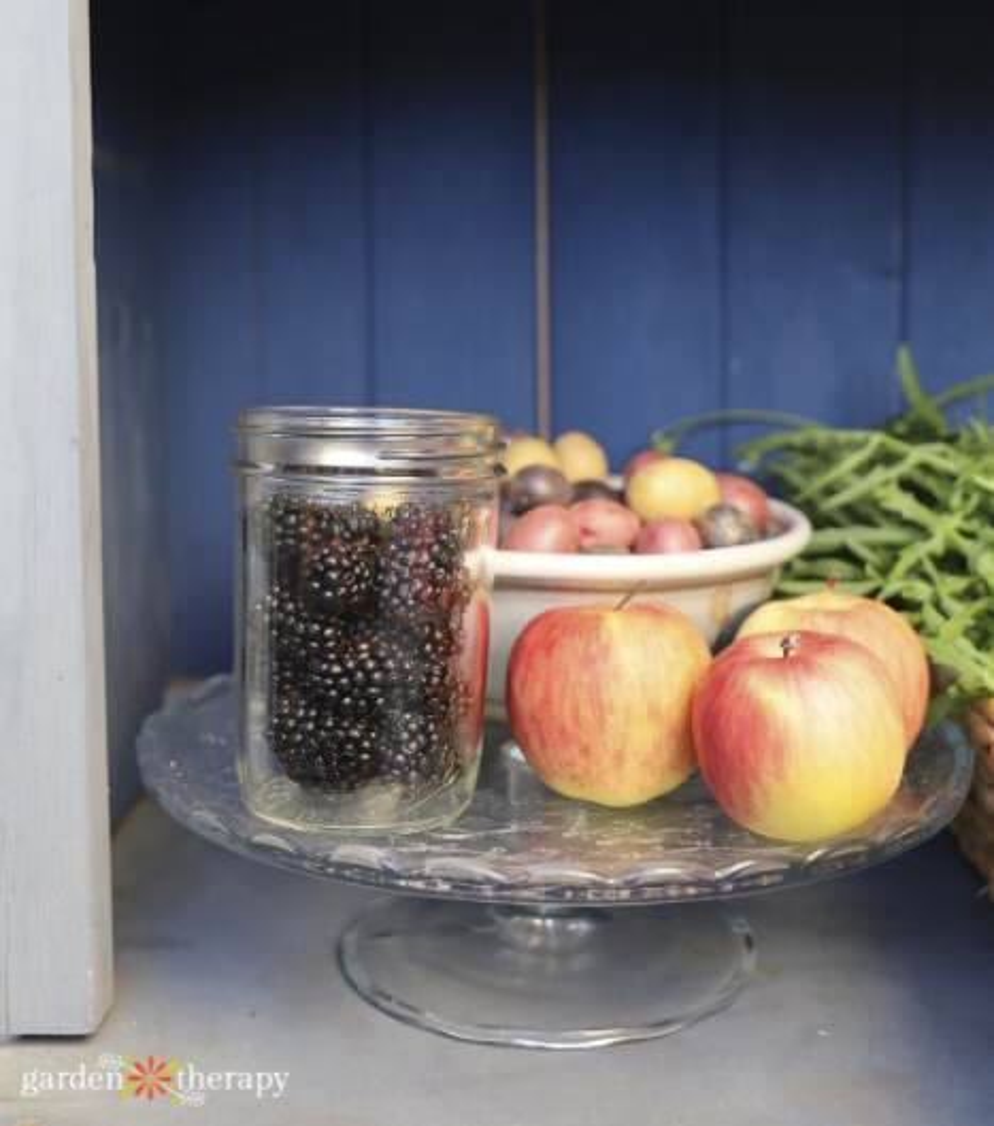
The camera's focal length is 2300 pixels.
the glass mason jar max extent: 13 cm
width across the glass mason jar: 8 cm
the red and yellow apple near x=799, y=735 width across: 7 cm
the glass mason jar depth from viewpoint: 73 cm
